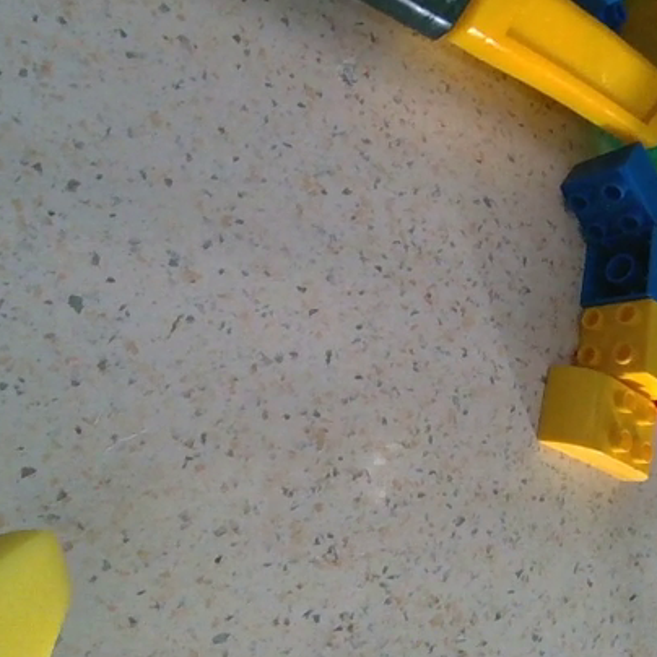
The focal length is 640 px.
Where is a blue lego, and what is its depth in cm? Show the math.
Location: (617, 195)
Edge pixels: (596, 158), (636, 238)
Size in pixels = √((636 - 596)² + (238 - 158)²) = 89 px
Actual size ≈ 3.8 cm
Distance = focal length · actual size / size in pixels = 640 · 3.8 / 89 = 27.3 cm
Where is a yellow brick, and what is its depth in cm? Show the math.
Location: (594, 420)
Edge pixels: (581, 459), (618, 381)
Size in pixels = √((618 - 581)² + (459 - 381)²) = 86 px
Actual size ≈ 3.4 cm
Distance = focal length · actual size / size in pixels = 640 · 3.4 / 86 = 25.3 cm
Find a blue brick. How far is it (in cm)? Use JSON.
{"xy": [652, 269], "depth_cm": 25.6}
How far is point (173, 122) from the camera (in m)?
0.170
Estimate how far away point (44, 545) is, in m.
0.089
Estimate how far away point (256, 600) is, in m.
0.170
